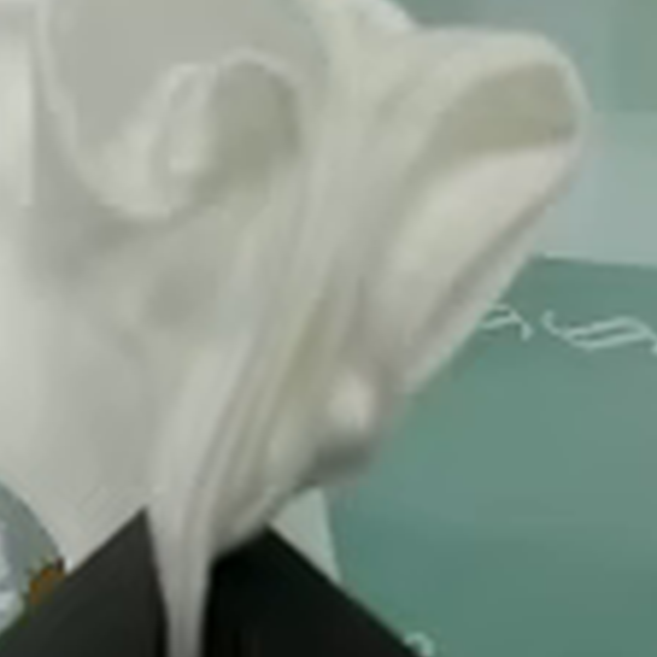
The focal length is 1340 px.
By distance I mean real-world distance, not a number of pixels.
Point (x=607, y=114) from point (x=2, y=654), distance?

Approximately 261 mm

Say the depth of point (x=519, y=378).

Approximately 369 mm

depth of point (x=2, y=654)

Approximately 137 mm

